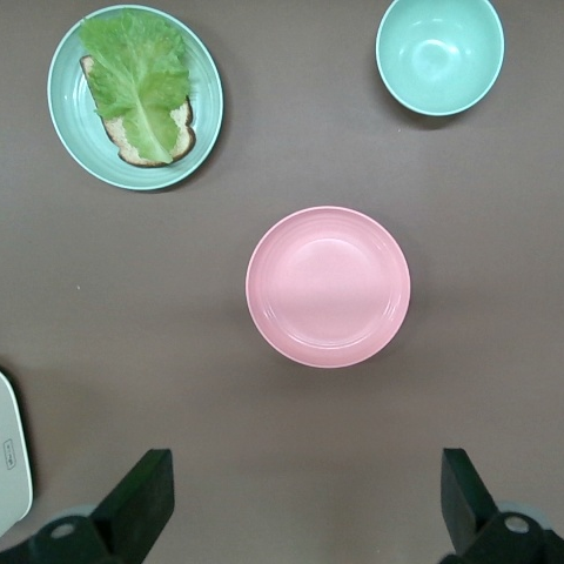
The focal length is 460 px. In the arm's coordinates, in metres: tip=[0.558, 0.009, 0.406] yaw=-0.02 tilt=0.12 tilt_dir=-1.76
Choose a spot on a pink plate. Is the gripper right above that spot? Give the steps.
Pink plate: pixel (327, 284)
Where the gripper would land: (335, 271)
Error right in the image ≈ -0.010 m
Error up in the image ≈ -0.018 m
Image right, in the arm's axes = (cos(yaw), sin(yaw)) = (cos(-0.02), sin(-0.02)) = (1.000, -0.020)
Image up, in the arm's axes = (-sin(yaw), cos(yaw)) = (0.020, 1.000)
Move = error right × image right + error up × image up = -0.010 × (1.000, -0.020) + (-0.018) × (0.020, 1.000) = (-0.010, -0.018) m
Target = tip + move = (0.558, 0.009) + (-0.010, -0.018) = (0.548, -0.009) m
Length of the move = √((-0.010)² + (-0.018)²) = 0.021 m
Lined up (within 0.02 m)? 0.021 ≥ 0.02, so no
